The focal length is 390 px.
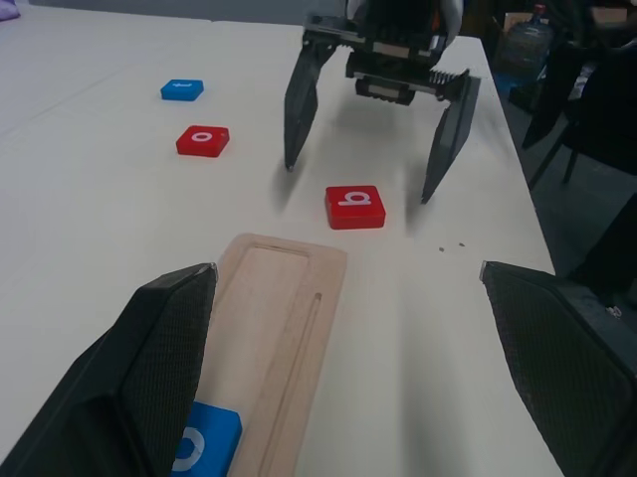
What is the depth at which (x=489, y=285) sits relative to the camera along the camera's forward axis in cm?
10.0

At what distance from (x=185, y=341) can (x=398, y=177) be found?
8.60 inches

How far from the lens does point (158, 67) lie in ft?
1.427

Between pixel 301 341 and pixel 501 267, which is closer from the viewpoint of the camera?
pixel 501 267

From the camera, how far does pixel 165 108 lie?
34.8 centimetres

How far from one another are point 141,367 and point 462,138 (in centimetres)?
20.2

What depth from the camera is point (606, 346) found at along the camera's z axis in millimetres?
61

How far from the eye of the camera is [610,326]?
0.212 feet

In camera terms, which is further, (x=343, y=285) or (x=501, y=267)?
(x=343, y=285)

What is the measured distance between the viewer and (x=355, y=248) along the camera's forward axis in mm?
216

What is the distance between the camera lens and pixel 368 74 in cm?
23.9

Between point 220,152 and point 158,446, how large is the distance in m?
0.248

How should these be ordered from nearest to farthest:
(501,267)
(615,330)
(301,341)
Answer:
(615,330)
(501,267)
(301,341)

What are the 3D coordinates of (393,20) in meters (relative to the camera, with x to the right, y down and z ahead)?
(0.040, -0.125, 0.211)

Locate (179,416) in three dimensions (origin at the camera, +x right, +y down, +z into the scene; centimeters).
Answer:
(-2.8, 3.4, 7.6)

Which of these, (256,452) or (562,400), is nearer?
(562,400)

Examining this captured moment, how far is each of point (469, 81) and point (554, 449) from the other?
19.7 centimetres

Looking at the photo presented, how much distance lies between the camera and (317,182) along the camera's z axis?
26.2cm

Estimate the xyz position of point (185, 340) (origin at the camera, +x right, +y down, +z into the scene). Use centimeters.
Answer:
(-2.8, 2.0, 8.0)

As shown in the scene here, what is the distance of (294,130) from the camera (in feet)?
0.725

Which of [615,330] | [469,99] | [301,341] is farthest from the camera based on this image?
[469,99]

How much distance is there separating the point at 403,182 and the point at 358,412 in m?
0.167

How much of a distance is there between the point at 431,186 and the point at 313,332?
109 millimetres
